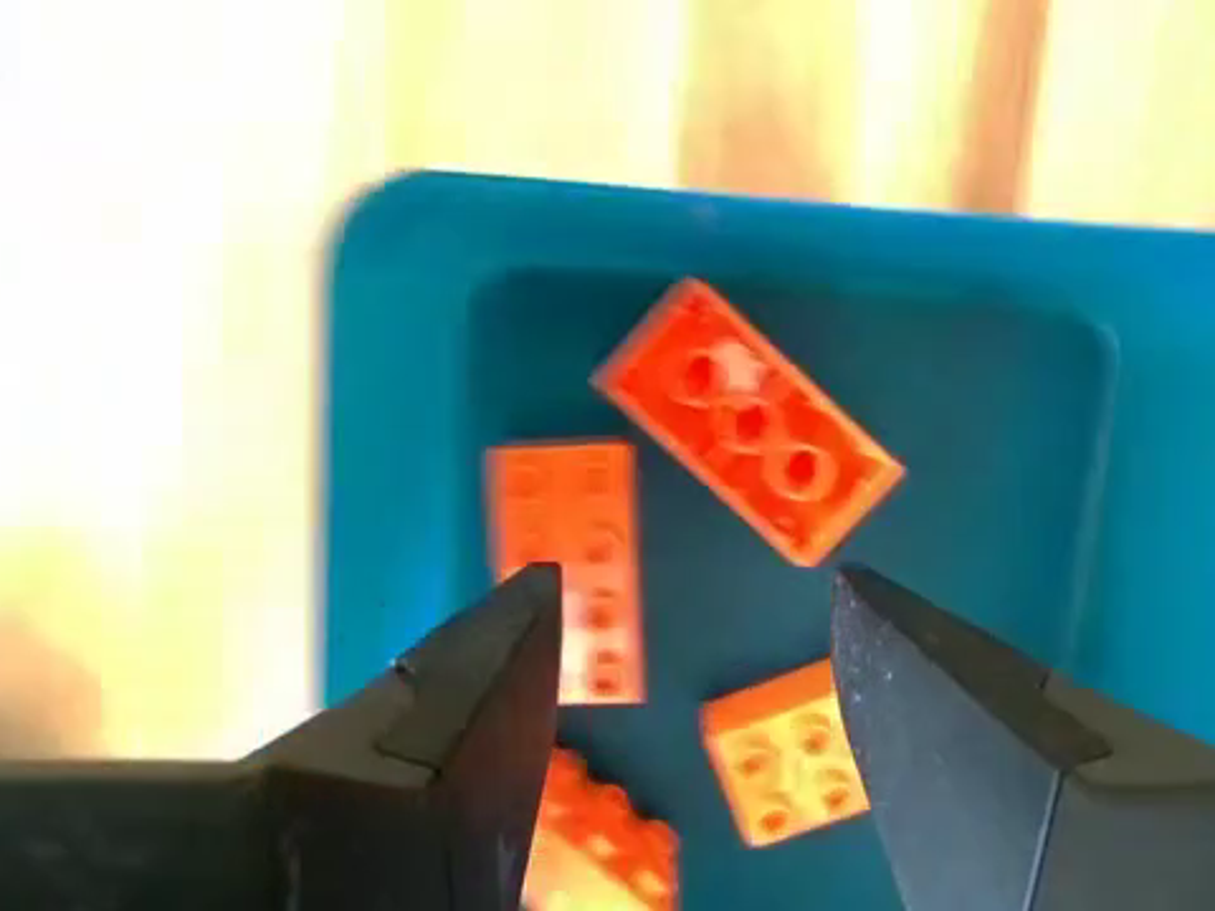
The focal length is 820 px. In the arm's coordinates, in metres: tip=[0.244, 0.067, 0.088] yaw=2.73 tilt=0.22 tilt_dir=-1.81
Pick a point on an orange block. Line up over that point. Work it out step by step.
Orange block: pixel (697, 378)
Going straight down, the gripper lands at: (689, 487)
Offset right in the image: about 0.001 m
Offset up in the image: about 0.029 m
Image right, in the arm's axes = (cos(yaw), sin(yaw)) = (cos(2.73), sin(2.73)) = (-0.916, 0.400)
Image up, in the arm's axes = (-sin(yaw), cos(yaw)) = (-0.400, -0.916)
Move = offset right * image right + offset up * image up = 0.001 * (-0.916, 0.400) + 0.029 * (-0.400, -0.916) = (-0.013, -0.026) m
Target = tip + move = (0.244, 0.067) + (-0.013, -0.026) = (0.231, 0.041) m
Distance to move = sqrt((-0.013)^2 + (-0.026)^2) = 0.029 m
Lined up to begin with (within 0.02 m)? 0.029 >= 0.02, so no
